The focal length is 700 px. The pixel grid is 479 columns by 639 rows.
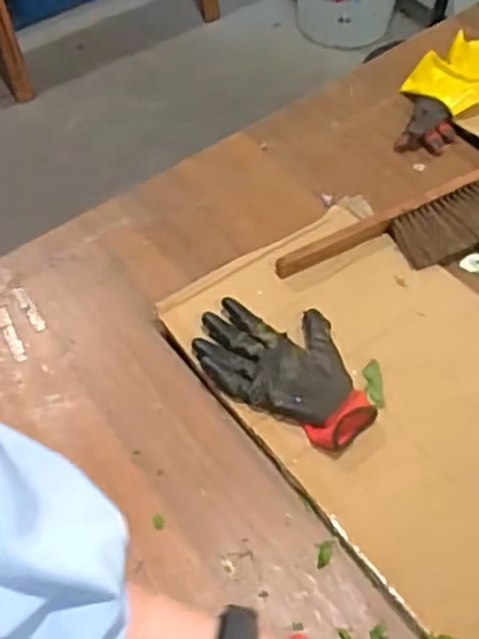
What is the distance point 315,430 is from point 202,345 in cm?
14.9

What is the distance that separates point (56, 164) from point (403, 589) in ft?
5.77

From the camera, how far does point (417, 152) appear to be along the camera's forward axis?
40.18 inches

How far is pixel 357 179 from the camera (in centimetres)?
97.0

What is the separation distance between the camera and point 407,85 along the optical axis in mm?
1108

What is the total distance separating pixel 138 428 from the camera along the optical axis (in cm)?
73.4

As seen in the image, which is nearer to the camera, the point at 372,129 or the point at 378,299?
the point at 378,299

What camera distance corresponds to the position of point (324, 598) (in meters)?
0.64

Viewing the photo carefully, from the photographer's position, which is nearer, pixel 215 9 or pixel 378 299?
pixel 378 299

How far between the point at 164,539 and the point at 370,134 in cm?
66.1

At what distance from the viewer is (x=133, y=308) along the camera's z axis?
0.82 metres

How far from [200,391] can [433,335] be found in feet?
0.90

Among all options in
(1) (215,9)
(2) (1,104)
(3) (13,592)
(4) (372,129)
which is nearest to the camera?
(3) (13,592)

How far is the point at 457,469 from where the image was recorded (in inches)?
27.80

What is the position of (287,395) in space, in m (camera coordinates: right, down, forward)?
(0.049, 0.078, 0.719)

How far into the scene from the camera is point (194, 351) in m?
0.76

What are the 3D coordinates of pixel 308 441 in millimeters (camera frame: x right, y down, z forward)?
(69, 124, 712)

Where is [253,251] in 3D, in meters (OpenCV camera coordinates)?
(0.016, -0.082, 0.857)

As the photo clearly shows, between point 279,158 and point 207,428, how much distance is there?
1.426 ft

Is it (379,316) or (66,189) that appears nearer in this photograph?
(379,316)

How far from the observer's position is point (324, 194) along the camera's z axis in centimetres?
94.8

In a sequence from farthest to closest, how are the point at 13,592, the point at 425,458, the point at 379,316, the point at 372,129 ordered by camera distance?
the point at 372,129
the point at 379,316
the point at 425,458
the point at 13,592

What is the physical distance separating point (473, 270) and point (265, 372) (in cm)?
31.9
